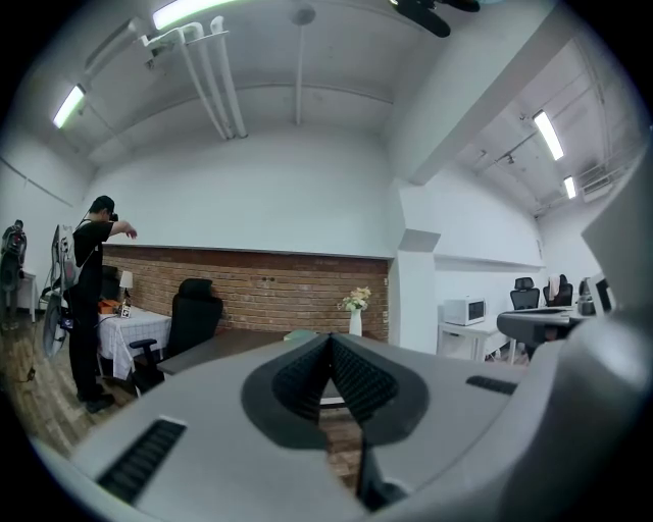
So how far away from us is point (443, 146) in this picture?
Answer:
0.84 metres
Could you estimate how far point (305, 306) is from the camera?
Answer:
1.27 metres
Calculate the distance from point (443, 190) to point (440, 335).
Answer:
1.83 metres
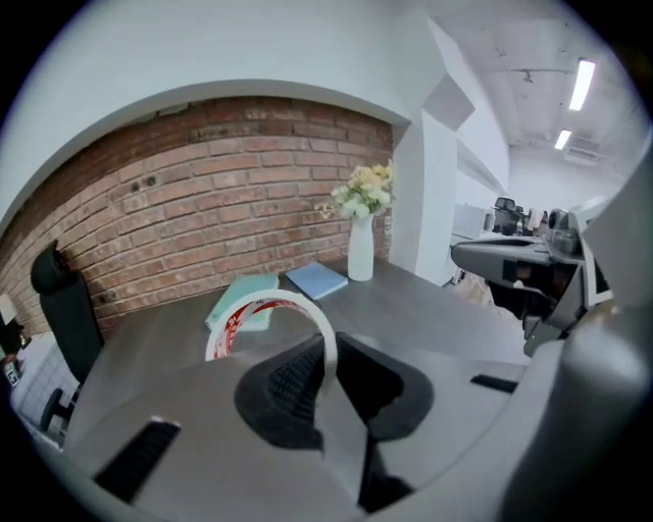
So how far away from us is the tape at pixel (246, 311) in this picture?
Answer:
0.12 metres
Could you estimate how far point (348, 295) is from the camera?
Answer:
0.48 metres
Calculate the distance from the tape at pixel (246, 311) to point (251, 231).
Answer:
0.49 metres
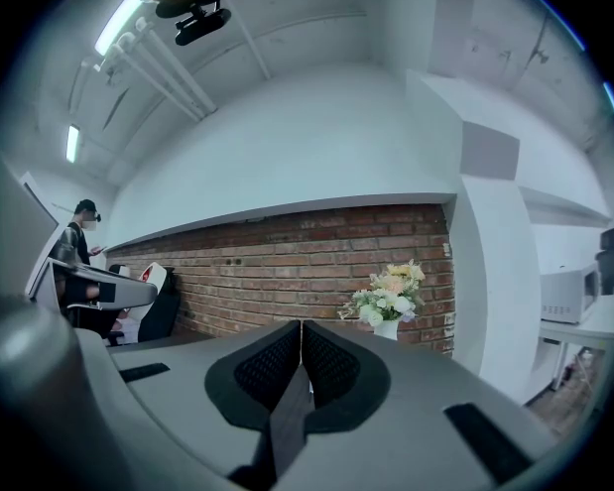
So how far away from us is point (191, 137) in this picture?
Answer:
1.09 metres
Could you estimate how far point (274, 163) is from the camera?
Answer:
0.69 metres
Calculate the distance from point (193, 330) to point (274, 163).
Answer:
1.10 metres
